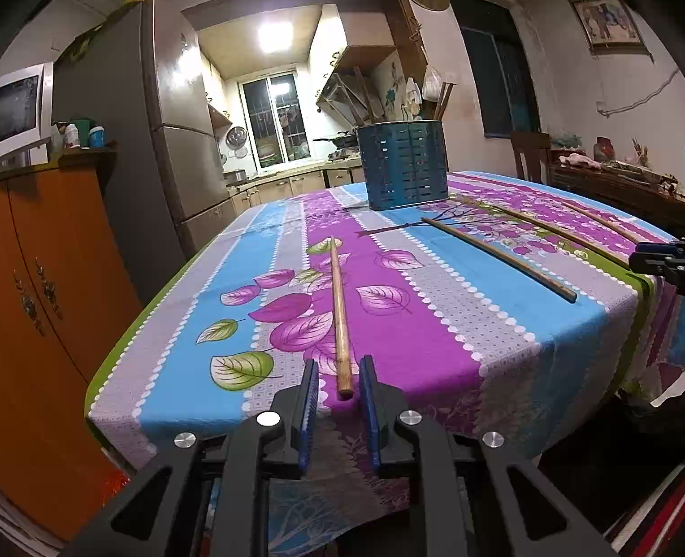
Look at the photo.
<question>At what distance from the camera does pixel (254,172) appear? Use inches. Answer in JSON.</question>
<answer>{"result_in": 131.5}</answer>
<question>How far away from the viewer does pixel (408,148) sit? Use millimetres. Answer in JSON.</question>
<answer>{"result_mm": 399}</answer>
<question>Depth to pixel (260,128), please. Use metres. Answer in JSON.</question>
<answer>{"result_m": 3.239}</answer>
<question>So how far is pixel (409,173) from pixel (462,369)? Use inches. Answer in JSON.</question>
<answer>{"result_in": 14.6}</answer>
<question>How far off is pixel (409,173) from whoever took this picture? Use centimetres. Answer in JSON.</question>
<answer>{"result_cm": 41.8}</answer>
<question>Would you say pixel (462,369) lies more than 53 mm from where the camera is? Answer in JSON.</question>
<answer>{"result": true}</answer>
